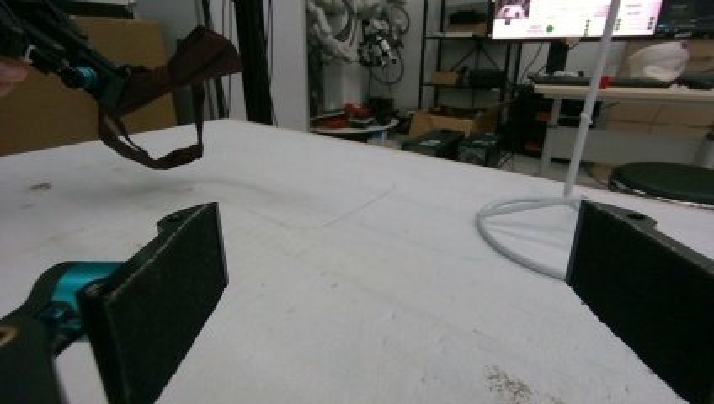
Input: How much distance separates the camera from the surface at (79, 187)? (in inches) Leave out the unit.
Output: 14.8
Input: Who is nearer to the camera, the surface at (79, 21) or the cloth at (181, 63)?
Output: cloth at (181, 63)
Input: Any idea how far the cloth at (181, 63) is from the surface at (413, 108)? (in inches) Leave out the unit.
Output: 137.8
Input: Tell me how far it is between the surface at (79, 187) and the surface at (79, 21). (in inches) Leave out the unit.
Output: 67.6
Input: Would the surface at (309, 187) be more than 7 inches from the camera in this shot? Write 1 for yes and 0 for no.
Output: 1
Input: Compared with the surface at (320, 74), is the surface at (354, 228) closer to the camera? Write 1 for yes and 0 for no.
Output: 1
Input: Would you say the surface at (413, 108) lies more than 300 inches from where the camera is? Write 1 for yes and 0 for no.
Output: 0
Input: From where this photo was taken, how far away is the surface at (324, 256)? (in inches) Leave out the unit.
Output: 10.0
